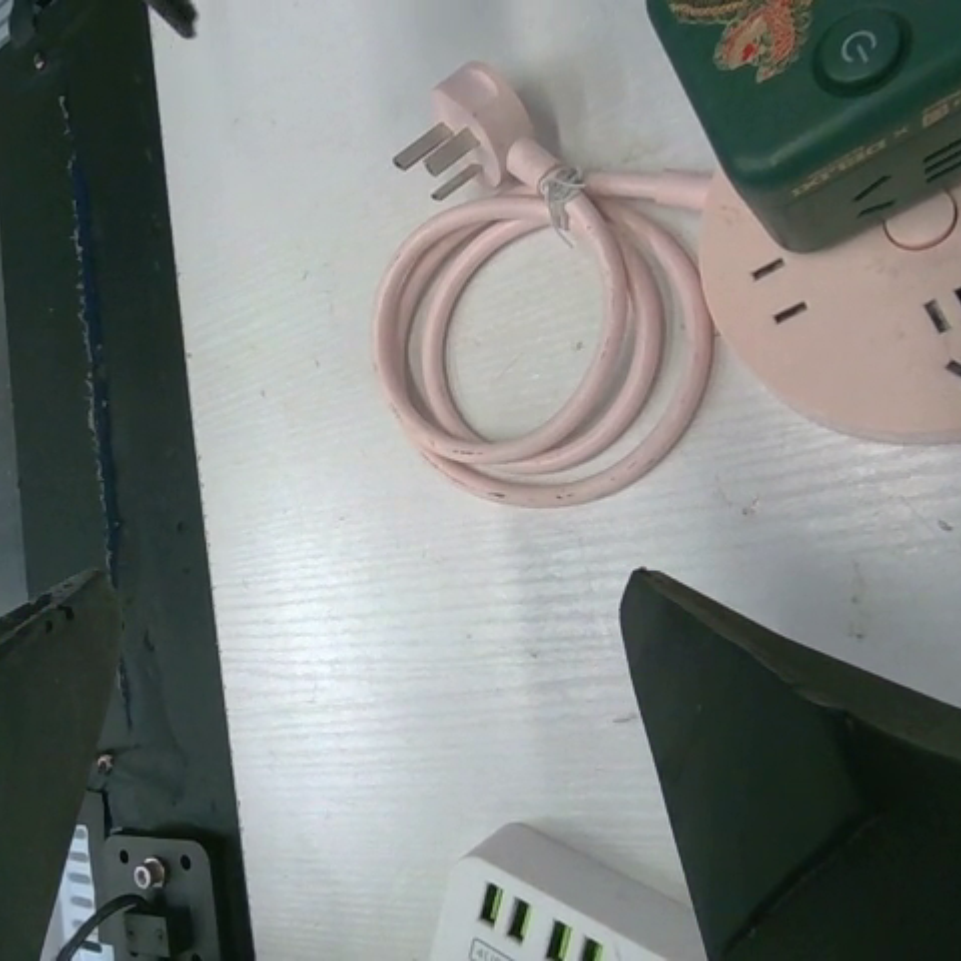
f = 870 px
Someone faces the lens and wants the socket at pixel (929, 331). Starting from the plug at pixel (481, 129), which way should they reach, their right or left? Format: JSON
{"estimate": "left"}

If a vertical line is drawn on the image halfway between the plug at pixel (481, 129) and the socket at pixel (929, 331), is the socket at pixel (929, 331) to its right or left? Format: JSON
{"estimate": "right"}

